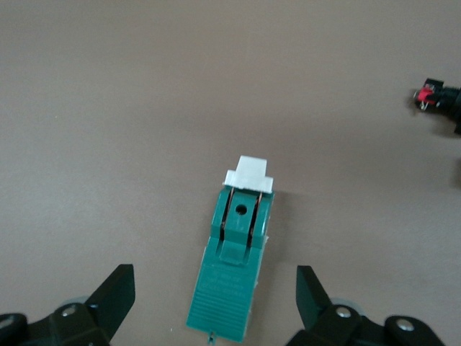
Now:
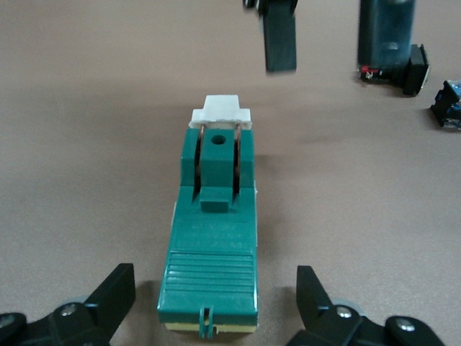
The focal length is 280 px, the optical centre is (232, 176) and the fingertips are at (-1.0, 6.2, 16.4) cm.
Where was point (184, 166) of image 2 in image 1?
[213, 228]
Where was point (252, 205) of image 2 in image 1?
[256, 264]
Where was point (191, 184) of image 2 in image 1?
[218, 237]
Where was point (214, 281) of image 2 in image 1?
[220, 316]
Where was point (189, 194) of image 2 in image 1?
[215, 245]
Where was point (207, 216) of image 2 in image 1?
[224, 267]
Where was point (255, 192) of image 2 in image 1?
[262, 251]
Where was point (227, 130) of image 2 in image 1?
[251, 197]
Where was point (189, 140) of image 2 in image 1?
[220, 202]
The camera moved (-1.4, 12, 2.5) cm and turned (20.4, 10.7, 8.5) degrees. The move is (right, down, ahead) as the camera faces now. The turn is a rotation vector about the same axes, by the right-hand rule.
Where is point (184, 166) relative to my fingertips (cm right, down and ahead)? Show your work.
Match in image 1: (213, 228)
Lens distortion: small
Corrected for the turn = (213, 228) rotated by (-20.4, -10.7, -8.5) degrees = (170, 354)
Shift in y = 354 - 166 = 188 px
Pixels from centre = 354 - 176 = 178 px
Depth = (focal length * move down - pixels from centre * move ahead) / shift = (280 * 12 - 178 * 2.5) / 188 = (3360 - 445) / 188 = 2915 / 188 = 15.5 cm
Right of the camera = (x - centre x) * depth / focal length = (184 - 232) * 15.5 / 280 = -2.7 cm
Down from the camera = (y - centre y) * depth / focal length = (166 - 176) * 15.5 / 280 = -0.6 cm
Offset = (right, down, depth) - fingertips = (-2.7, -0.6, 15.5) - (-1.0, 6.2, 16.4) = (-1.7, -6.8, -0.9) cm
Between the fingers? no
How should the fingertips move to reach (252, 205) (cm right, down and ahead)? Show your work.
Match in image 1: (256, 264)
Lens distortion: small
Corrected for the turn = (256, 264) rotated by (-20.4, -10.7, -8.5) degrees = (227, 391)
Shift in y = 391 - 205 = 186 px
Pixels from centre = 391 - 176 = 215 px
Depth = (focal length * move down - pixels from centre * move ahead) / shift = (280 * 12 - 215 * 2.5) / 186 = (3360 - 537.5) / 186 = 2822.5 / 186 = 15.2 cm
Right of the camera = (x - centre x) * depth / focal length = (252 - 232) * 15.2 / 280 = 1.1 cm
Down from the camera = (y - centre y) * depth / focal length = (205 - 176) * 15.2 / 280 = 1.6 cm
Offset = (right, down, depth) - fingertips = (1.1, 1.6, 15.2) - (-1.0, 6.2, 16.4) = (2.1, -4.6, -1.2) cm
Between the fingers? no
